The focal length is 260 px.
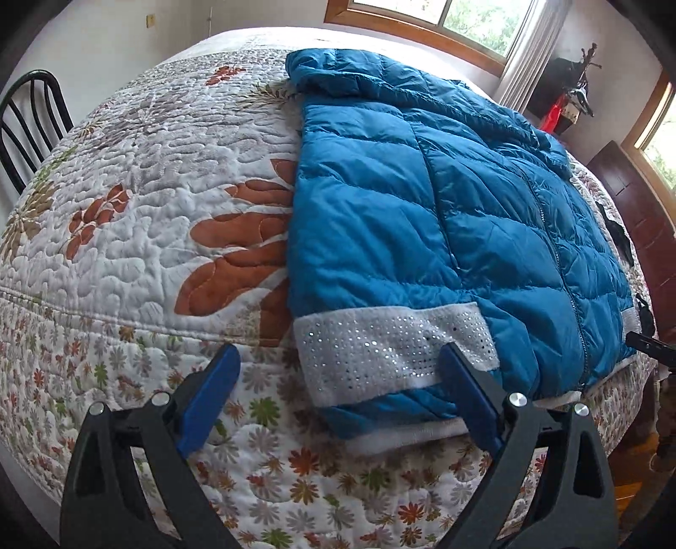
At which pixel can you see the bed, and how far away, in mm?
(139,202), 149 mm

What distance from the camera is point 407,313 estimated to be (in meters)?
0.115

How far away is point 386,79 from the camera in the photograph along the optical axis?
253 mm

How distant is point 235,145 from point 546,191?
30.9cm

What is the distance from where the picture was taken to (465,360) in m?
0.088

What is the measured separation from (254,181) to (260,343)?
0.378ft

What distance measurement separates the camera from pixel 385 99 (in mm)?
227

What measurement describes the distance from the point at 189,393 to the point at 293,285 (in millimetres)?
65

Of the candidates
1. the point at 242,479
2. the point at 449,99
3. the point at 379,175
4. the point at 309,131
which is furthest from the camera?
the point at 449,99

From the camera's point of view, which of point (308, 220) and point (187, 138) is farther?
point (187, 138)

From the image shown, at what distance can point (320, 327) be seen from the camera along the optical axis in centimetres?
10.2

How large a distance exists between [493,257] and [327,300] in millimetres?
110

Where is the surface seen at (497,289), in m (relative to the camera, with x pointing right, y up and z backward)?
(0.096, -0.006, -0.137)

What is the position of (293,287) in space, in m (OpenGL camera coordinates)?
(-0.020, -0.004, -0.115)

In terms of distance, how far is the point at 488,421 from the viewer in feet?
0.208

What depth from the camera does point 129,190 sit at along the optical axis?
15.3cm

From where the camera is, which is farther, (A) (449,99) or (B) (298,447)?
(A) (449,99)

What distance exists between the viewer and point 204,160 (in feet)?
0.581
